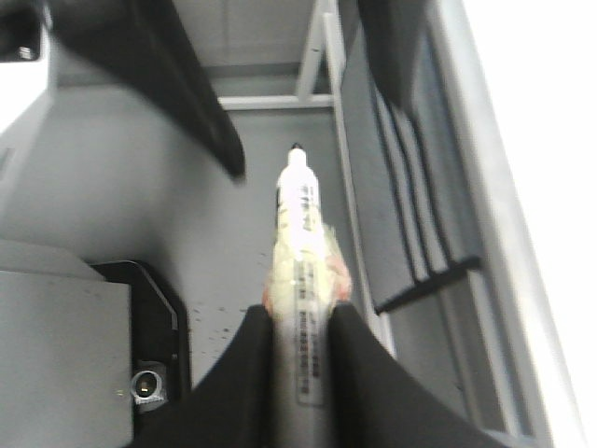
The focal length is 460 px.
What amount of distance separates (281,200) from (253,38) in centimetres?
100.2

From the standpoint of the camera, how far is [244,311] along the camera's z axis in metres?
1.047

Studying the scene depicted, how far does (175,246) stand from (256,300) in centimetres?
22.9

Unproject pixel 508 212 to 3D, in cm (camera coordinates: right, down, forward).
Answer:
(12.8, -0.1, 28.6)

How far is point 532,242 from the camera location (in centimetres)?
27.6

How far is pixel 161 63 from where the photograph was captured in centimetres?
11.5

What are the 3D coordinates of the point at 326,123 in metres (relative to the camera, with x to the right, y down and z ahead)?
(0.064, -0.244, 1.235)

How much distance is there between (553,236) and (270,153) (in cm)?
96.9

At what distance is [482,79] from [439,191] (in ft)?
0.450

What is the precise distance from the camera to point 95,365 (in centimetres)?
69.7

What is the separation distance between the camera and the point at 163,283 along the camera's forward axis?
102.1cm

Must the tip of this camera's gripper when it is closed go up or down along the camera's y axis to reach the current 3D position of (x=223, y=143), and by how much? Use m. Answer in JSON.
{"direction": "up", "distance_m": 0.053}

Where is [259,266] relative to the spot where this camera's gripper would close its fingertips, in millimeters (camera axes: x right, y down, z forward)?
(-103, 93, 970)

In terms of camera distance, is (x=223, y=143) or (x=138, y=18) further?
(x=223, y=143)

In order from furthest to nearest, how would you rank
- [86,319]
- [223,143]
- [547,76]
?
[86,319], [547,76], [223,143]

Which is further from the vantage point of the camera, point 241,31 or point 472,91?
point 241,31

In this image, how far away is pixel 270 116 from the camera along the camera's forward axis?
4.037 feet

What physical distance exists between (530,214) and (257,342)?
0.238 m

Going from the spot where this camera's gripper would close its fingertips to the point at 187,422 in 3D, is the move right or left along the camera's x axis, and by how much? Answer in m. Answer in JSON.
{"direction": "left", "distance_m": 0.017}

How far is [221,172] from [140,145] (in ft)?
0.701

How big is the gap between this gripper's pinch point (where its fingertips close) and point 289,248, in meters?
0.024

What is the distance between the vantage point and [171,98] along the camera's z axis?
124mm

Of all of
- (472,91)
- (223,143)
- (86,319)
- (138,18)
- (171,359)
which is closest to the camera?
(138,18)

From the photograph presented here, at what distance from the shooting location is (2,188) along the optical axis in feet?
1.447

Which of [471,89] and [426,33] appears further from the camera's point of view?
[426,33]

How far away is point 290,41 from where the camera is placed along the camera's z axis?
1067 millimetres

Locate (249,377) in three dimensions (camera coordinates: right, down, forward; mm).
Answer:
(-9, 29, 80)
